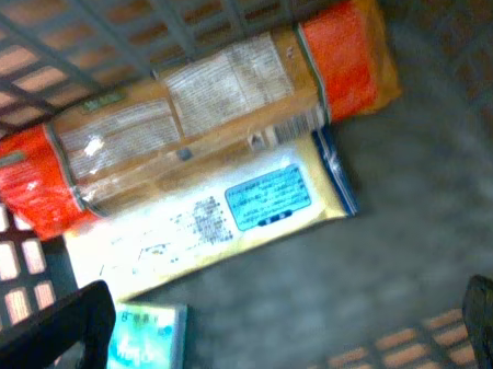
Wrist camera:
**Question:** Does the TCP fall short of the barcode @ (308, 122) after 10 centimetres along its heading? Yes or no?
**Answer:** yes

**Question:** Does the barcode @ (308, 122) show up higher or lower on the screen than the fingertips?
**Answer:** The barcode @ (308, 122) is higher in the photo.

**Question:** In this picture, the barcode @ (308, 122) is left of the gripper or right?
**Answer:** Right, judging by the image.

